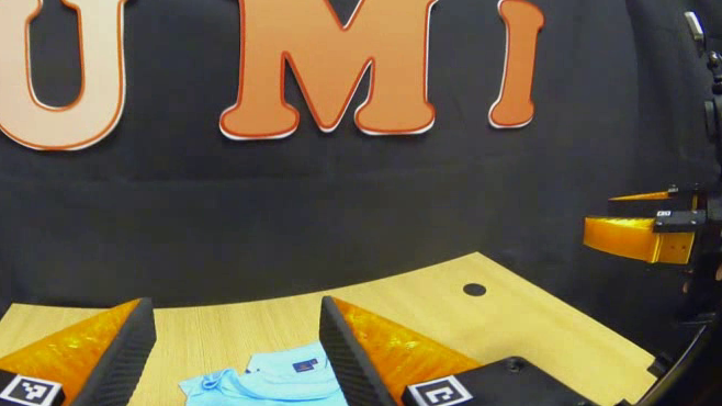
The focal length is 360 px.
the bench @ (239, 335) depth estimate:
553 millimeters.
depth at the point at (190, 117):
445 millimeters.
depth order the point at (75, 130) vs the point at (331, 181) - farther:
The point at (331, 181).
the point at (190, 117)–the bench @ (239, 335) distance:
425 millimeters.
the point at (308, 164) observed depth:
556 millimeters.
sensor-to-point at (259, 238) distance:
589 millimeters.
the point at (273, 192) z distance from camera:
554 millimeters.
